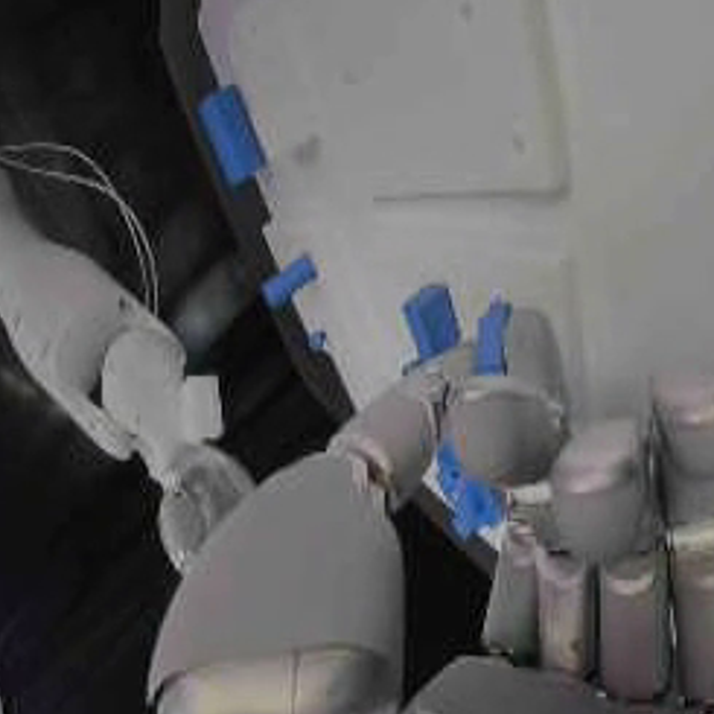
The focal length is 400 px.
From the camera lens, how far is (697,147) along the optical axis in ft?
0.204

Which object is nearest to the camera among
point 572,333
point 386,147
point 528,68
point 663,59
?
point 663,59

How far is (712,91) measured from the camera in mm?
54

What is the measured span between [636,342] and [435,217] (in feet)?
0.285

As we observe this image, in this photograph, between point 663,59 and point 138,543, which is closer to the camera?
point 663,59

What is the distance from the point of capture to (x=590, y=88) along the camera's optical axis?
0.263 ft

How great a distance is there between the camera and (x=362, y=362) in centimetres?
32.8

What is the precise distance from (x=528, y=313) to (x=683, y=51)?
0.074 m

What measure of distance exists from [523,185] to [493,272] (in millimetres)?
32

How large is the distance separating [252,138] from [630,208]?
284 mm

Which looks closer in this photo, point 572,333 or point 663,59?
point 663,59

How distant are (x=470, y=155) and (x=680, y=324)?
0.075 m

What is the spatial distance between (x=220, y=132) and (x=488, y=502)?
0.943ft

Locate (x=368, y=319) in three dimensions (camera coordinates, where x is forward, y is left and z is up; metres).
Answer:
(0.269, -0.008, 0.020)

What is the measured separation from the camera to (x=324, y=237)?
258mm

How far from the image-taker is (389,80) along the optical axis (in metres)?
0.134

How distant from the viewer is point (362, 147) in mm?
171

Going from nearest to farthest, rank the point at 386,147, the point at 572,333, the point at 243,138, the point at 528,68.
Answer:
the point at 528,68 < the point at 572,333 < the point at 386,147 < the point at 243,138

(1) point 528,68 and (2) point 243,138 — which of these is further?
(2) point 243,138

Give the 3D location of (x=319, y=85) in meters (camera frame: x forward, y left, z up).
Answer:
(0.181, 0.023, 0.104)

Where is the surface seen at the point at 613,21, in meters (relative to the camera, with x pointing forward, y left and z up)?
(0.067, -0.052, 0.065)

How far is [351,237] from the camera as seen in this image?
232 millimetres

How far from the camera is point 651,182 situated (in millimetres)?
76
